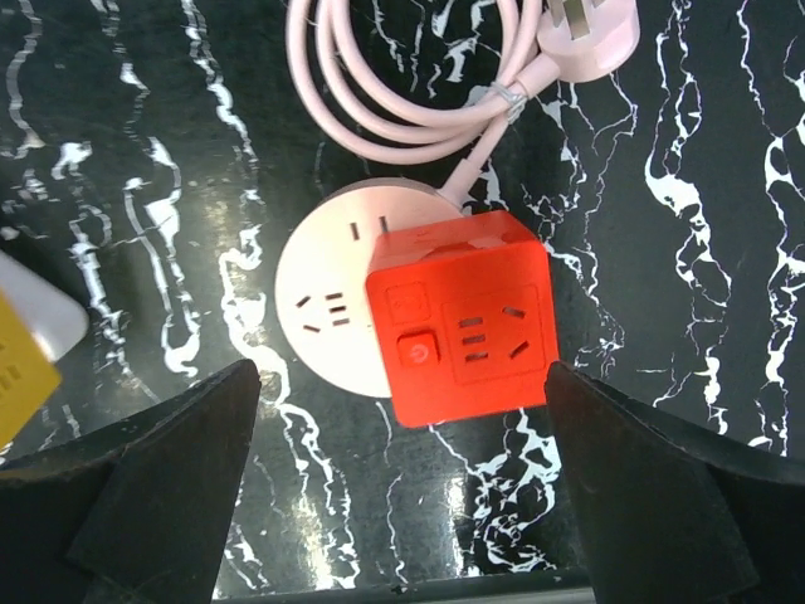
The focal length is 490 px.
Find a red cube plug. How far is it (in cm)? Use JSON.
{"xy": [459, 316], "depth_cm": 16.1}
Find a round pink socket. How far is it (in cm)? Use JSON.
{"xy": [330, 303], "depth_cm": 22.3}
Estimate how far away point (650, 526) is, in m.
0.09
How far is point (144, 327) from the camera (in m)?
0.26
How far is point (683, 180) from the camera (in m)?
0.23
